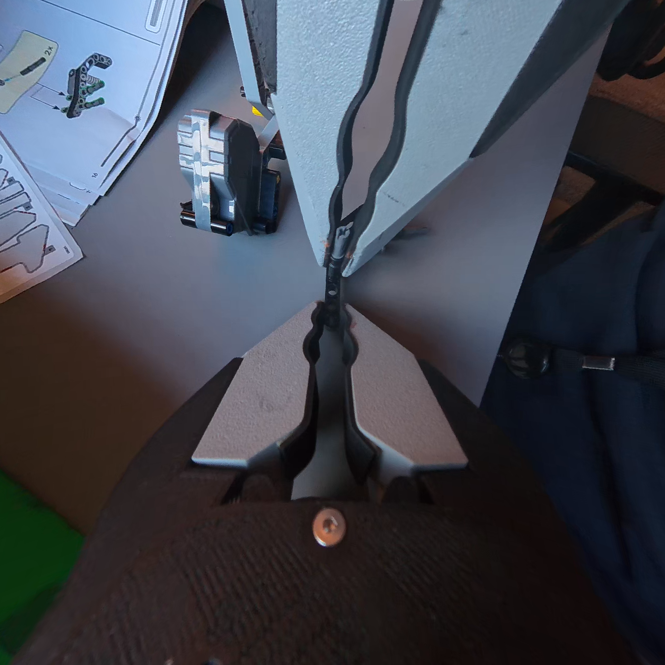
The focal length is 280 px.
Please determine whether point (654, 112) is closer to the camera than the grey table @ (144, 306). No.
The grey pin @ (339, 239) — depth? It's 11.3 cm away.
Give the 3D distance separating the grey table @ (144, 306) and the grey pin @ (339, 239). Straight line: 11.1 cm.
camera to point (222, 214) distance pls Approximately 13.5 cm.
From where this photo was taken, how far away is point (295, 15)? Approximately 6.7 cm.
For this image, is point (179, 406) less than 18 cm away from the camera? Yes.
